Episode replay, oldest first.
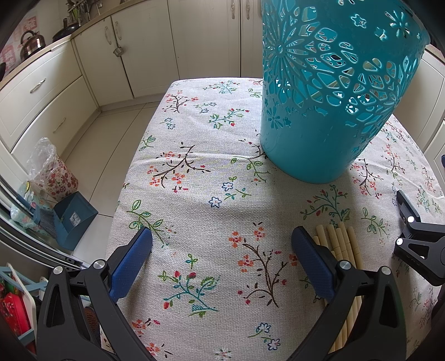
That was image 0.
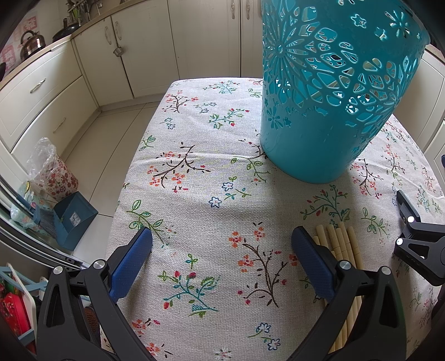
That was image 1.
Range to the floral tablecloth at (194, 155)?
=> Approx. 16.7 cm.
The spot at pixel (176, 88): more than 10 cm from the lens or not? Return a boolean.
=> True
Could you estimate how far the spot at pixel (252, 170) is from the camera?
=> Approx. 15.7 cm.
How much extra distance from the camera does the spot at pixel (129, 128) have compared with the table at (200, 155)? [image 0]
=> Approx. 83.0 cm.
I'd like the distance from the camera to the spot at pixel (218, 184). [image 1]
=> Approx. 14.8 cm.
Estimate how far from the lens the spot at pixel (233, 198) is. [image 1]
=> Approx. 14.1 cm.
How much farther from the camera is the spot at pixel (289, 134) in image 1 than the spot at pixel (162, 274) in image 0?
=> 2.0 cm.
